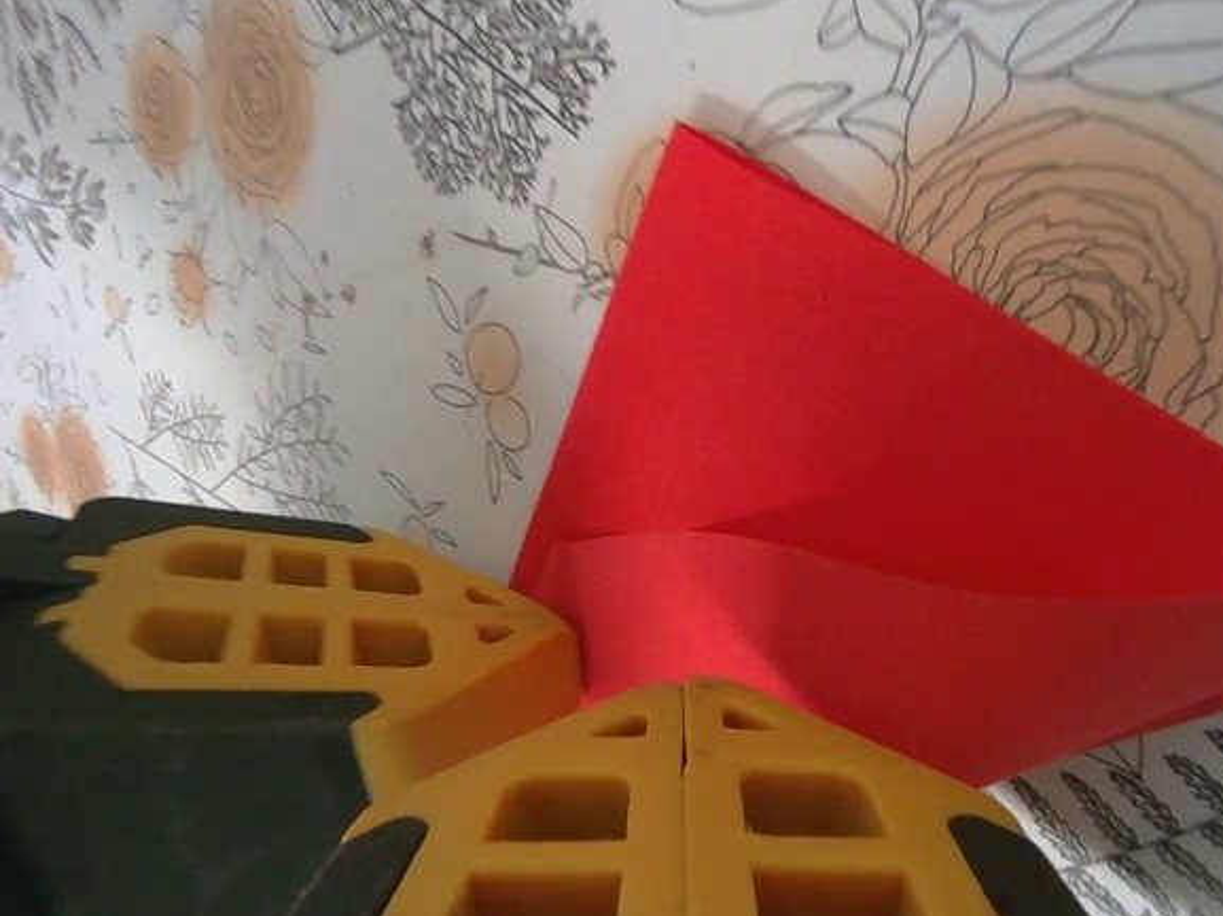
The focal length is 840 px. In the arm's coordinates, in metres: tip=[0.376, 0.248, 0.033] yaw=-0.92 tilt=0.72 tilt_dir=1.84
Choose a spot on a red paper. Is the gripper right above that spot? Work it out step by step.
Red paper: pixel (840, 492)
Spot straight below the gripper: (756, 673)
Error right in the image ~ 0.011 m
Error up in the image ~ 0.026 m
Image right, in the arm's axes = (cos(yaw), sin(yaw)) = (cos(-0.92), sin(-0.92)) = (0.606, -0.796)
Image up, in the arm's axes = (-sin(yaw), cos(yaw)) = (0.796, 0.606)
Move = error right * image right + error up * image up = 0.011 * (0.606, -0.796) + 0.026 * (0.796, 0.606) = (0.027, 0.007) m
Target = tip + move = (0.376, 0.248) + (0.027, 0.007) = (0.403, 0.255) m
Length of the move = sqrt(0.027**2 + 0.007**2) = 0.028 m
Lined up (within 0.02 m)? 0.028 >= 0.02, so no
